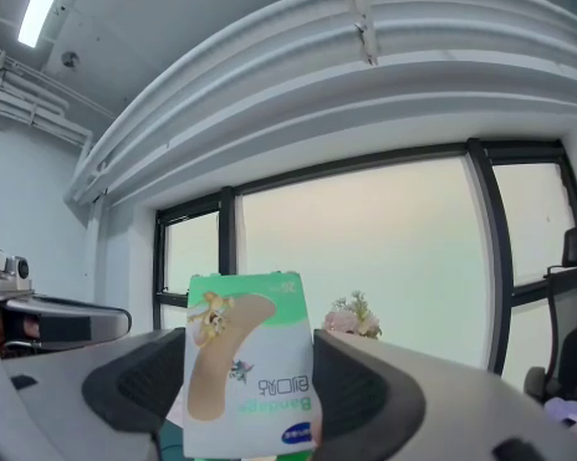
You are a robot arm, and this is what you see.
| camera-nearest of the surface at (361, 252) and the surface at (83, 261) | The surface at (361, 252) |
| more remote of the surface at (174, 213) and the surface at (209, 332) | The surface at (174, 213) |
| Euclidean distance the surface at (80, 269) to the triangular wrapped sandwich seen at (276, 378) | Can't see any triangular wrapped sandwich |
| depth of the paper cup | No paper cup visible |
